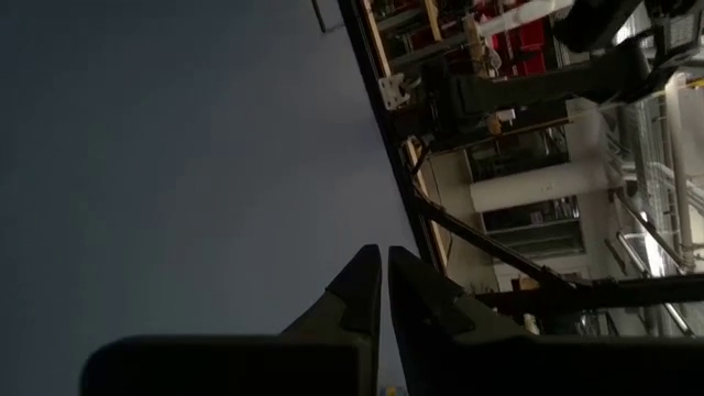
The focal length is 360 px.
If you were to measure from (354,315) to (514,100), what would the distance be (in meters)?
0.557

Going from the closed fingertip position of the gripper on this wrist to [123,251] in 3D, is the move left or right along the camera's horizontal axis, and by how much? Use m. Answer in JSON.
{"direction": "left", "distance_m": 0.131}

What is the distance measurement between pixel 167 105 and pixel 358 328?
0.735 feet

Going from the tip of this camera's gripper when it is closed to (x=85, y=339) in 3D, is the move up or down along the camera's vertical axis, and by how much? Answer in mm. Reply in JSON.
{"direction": "down", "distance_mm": 44}

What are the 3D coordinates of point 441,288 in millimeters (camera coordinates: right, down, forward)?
(18, 18, 75)

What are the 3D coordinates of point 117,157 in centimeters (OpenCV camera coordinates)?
(-13.0, -2.4, 19.2)

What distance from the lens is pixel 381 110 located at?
0.591 metres

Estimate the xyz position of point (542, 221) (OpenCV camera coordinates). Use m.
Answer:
(2.403, 0.256, 4.523)

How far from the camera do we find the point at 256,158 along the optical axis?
298 mm

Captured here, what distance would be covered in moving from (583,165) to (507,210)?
1.028 m

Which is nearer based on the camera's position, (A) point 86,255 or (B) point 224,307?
(A) point 86,255

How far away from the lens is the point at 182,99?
0.240 meters

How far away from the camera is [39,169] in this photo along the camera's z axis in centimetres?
16.0

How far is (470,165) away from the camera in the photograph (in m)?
4.694

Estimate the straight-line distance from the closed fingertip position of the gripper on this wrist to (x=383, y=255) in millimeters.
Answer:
401

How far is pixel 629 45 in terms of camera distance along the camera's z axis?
1.714 ft

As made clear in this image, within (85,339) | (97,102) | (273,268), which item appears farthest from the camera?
(273,268)

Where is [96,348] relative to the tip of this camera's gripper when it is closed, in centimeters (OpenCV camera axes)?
(-13.1, 5.0, 5.6)

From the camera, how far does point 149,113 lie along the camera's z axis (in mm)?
215

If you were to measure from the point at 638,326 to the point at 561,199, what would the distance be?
1892 millimetres

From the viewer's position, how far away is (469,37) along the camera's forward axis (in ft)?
7.603

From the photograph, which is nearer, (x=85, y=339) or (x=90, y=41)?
(x=85, y=339)

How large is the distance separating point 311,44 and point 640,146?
4809 millimetres

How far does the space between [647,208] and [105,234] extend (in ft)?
17.017

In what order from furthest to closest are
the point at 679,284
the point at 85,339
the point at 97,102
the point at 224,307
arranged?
the point at 679,284, the point at 224,307, the point at 97,102, the point at 85,339

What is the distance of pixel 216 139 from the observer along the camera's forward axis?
0.857ft
